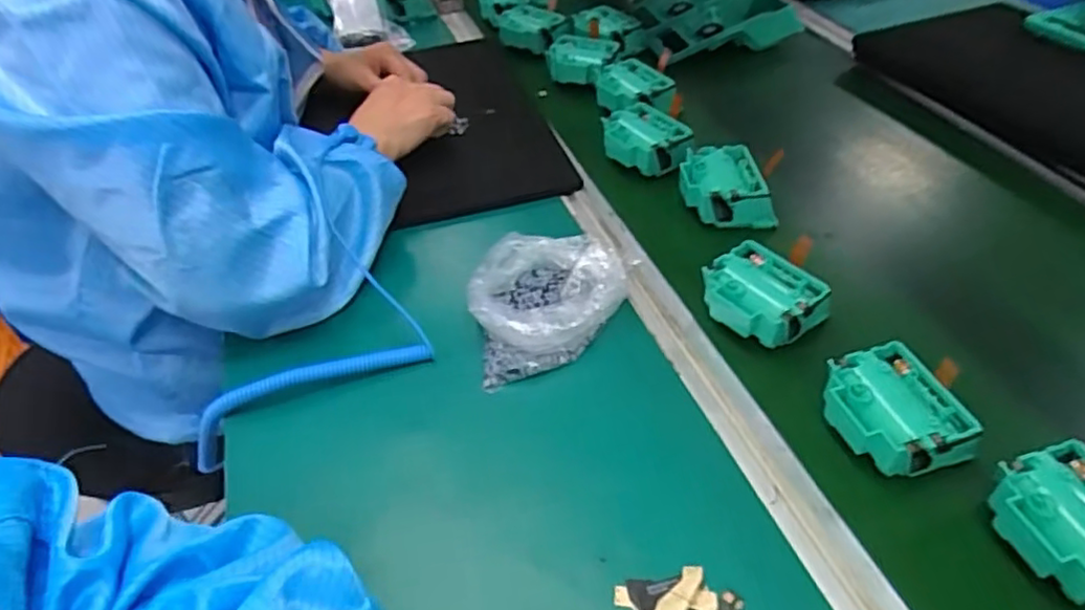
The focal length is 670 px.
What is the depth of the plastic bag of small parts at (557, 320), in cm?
49.6
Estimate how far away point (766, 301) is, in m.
0.48
